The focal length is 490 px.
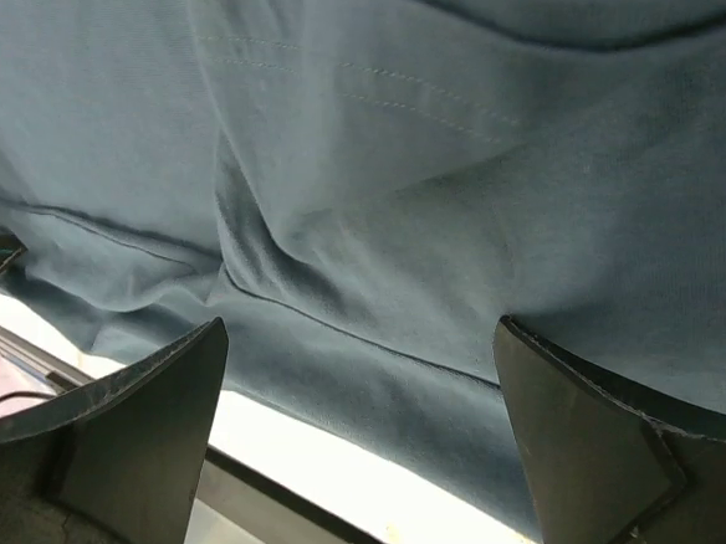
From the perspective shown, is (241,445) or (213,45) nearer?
(213,45)

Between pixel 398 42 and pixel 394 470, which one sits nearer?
pixel 398 42

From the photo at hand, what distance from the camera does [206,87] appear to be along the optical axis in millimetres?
154

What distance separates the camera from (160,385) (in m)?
0.103

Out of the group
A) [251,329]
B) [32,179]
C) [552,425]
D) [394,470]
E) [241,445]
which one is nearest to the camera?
[552,425]

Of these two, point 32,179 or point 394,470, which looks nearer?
point 394,470

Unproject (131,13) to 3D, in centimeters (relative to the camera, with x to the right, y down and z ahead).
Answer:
(-7.6, -8.5, 15.7)

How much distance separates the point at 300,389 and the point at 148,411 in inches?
4.38

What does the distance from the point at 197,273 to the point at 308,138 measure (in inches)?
4.27

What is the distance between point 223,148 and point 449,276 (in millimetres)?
90

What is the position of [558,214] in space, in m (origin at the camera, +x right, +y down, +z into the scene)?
(0.047, -0.014, 0.115)

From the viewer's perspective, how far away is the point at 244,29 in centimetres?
13.1

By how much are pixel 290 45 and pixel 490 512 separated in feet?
0.548

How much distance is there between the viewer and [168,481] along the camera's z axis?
107 mm

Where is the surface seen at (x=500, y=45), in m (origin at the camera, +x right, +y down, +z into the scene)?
(0.028, -0.046, 0.097)

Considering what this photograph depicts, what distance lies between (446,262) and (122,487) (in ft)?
0.311

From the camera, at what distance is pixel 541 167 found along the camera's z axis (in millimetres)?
111

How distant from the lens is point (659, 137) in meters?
0.095

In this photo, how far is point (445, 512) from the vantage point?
24.4cm

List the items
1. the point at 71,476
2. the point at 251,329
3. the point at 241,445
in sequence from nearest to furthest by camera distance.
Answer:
the point at 71,476, the point at 251,329, the point at 241,445

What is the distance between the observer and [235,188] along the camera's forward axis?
0.174 m

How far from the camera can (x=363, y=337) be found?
0.571ft

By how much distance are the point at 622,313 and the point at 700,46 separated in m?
0.063
